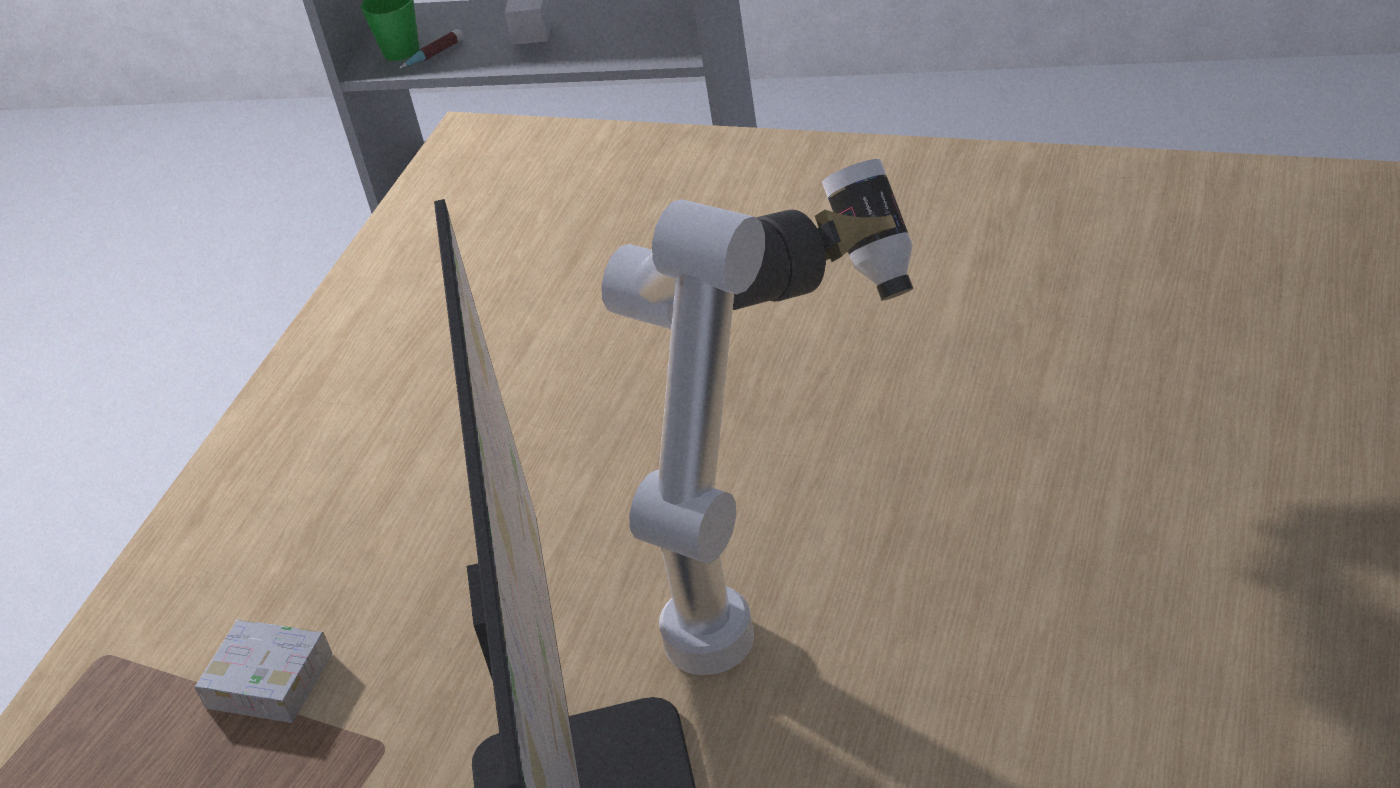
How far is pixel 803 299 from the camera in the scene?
178.5 centimetres

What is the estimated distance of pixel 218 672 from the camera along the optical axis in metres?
1.467

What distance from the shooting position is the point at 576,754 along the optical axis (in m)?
1.373

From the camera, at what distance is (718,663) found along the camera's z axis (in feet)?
4.643

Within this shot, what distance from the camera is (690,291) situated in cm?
127.4

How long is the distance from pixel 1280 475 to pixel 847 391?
15.88 inches

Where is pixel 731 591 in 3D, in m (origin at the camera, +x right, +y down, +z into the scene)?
(0.026, 0.165, 1.446)

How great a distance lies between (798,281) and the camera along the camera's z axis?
1441mm

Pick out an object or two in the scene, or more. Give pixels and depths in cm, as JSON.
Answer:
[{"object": "bottle", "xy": [882, 247], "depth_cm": 149.8}]

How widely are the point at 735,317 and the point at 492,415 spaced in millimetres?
583

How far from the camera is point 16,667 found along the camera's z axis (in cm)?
276.0

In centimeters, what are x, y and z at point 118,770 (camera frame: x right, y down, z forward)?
(-48.3, 31.3, 144.0)

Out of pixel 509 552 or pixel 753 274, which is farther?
pixel 753 274

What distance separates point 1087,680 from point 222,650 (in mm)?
724

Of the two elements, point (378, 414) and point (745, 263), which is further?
point (378, 414)

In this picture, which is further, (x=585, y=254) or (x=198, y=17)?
(x=198, y=17)

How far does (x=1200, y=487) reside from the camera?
150.8 cm

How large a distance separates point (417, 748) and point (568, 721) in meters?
0.190
